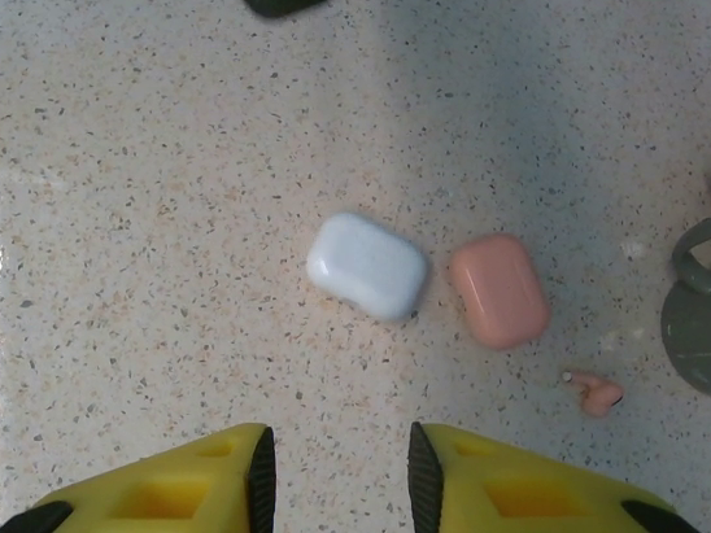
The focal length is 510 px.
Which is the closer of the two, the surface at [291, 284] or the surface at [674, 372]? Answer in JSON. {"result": "surface at [291, 284]"}
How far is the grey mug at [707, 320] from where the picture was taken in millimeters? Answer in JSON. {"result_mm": 277}
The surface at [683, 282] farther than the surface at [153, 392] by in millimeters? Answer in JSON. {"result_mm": 68}
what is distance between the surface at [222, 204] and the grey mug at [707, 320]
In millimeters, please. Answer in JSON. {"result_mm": 266}
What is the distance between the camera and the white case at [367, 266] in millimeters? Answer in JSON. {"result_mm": 269}
